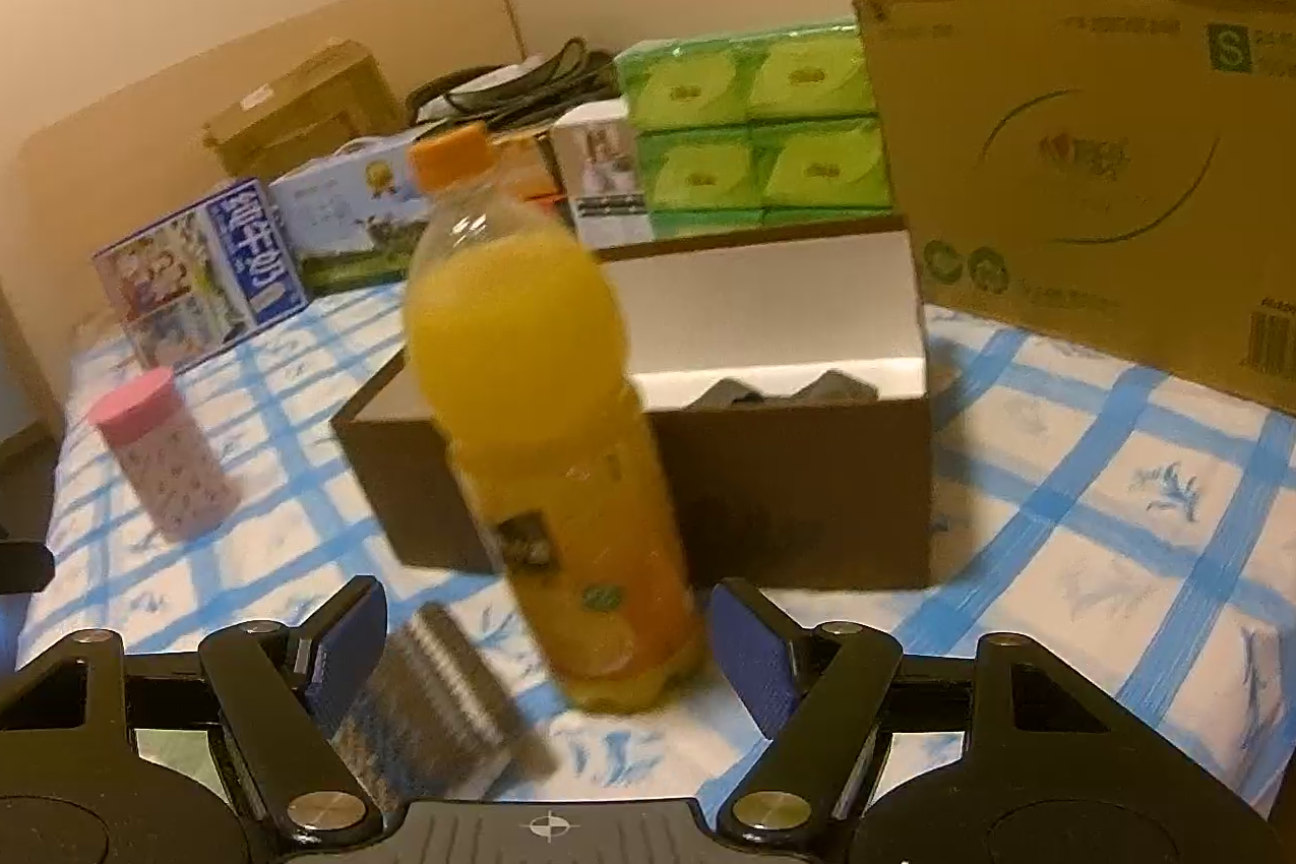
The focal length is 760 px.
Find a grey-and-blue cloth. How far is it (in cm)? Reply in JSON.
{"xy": [1168, 530], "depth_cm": 31.1}
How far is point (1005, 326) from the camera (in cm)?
52.2
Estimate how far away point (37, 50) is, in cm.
139.0
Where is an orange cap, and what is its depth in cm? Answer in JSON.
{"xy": [461, 153], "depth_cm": 26.0}
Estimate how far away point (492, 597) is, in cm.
45.5
